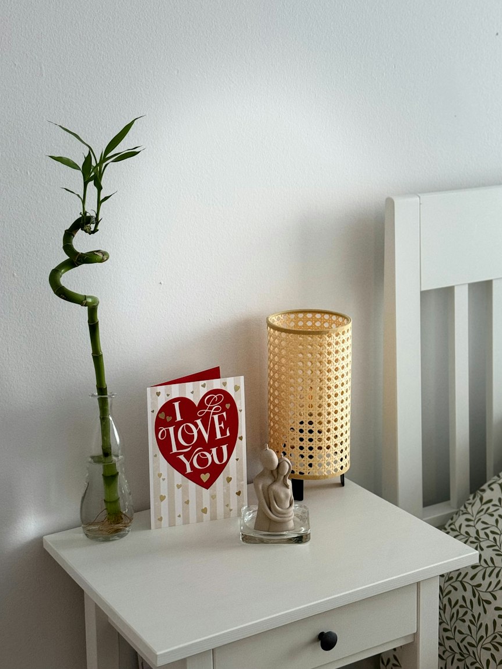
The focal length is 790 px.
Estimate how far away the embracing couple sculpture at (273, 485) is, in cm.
111.3
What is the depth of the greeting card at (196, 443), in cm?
117.1
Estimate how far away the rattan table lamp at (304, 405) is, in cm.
122.9
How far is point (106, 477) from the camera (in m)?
1.119
